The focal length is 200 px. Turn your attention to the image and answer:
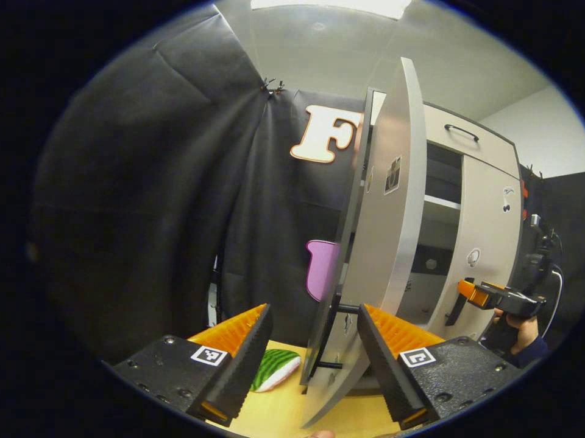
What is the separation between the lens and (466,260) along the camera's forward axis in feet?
0.985

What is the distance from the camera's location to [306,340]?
68.0 centimetres

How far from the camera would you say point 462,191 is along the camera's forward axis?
0.323m

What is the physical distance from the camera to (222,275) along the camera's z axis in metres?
0.642

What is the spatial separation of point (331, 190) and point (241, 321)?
635 mm

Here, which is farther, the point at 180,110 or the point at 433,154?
the point at 433,154

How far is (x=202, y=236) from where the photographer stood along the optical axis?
520 mm

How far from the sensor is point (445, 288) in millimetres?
308

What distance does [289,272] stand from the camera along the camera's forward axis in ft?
2.288

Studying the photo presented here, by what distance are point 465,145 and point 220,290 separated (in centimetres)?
94.0

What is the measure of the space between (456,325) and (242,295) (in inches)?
27.69

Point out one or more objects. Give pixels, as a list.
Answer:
- handle (324, 342)

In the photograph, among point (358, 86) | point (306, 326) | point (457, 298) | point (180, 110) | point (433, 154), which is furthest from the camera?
point (358, 86)

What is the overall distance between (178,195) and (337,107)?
0.728 m

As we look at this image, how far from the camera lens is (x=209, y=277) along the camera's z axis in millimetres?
569

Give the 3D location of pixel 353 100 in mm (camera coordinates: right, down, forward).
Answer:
(253, -613, 691)

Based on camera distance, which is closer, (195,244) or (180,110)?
(180,110)

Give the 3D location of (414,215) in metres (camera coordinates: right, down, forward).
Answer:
(0.084, -0.003, 0.115)
